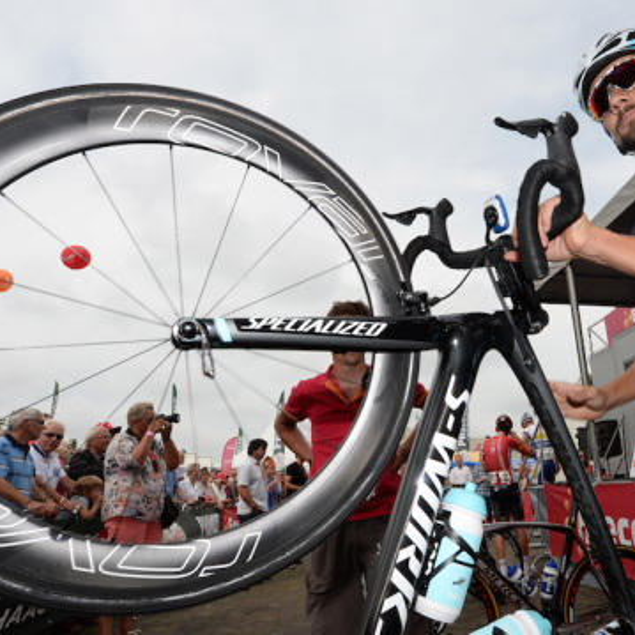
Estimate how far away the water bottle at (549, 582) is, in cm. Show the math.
Edge pixels: (553, 558), (545, 601)
Actual size ≈ 28.7 cm
Size in pixels = √((553 − 545)² + (601 − 558)²) = 44 px
Focal length ≈ 550 px
Depth = focal length × actual size ÷ size in pixels = 550 × 28.7 ÷ 44 = 358.8 cm
